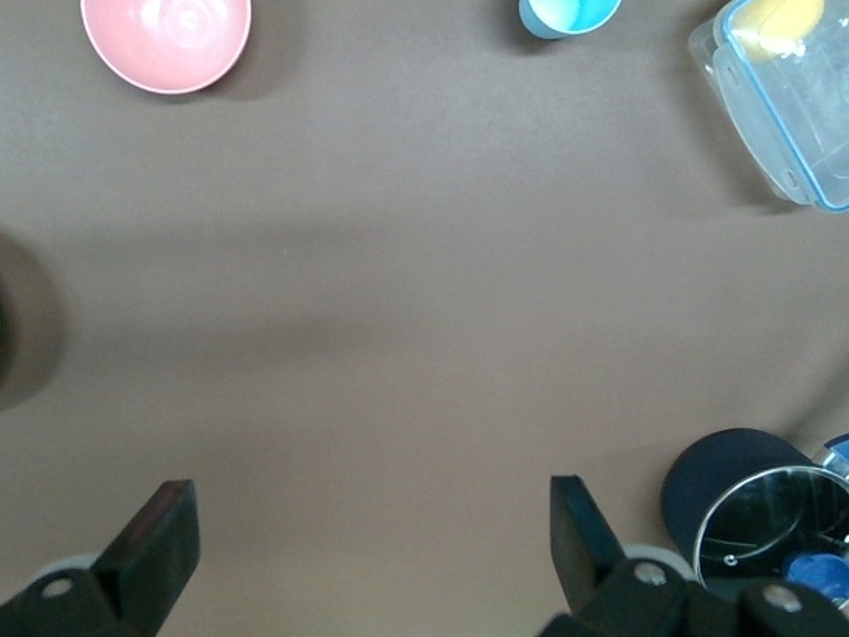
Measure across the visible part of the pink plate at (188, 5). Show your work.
Actual size: about 13.5 cm
Edges: (81, 5), (250, 5)
Size in pixels = 250 - 81 = 169 px
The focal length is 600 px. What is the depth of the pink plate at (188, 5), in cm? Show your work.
Distance from the camera = focal length * actual size / size in pixels = 600 * 13.5 / 169 = 47.9 cm
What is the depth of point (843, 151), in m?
0.496
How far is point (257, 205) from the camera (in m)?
0.562
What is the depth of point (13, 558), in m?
0.627
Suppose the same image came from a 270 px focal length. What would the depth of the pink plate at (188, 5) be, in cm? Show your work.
Distance from the camera = focal length * actual size / size in pixels = 270 * 13.5 / 169 = 21.6 cm
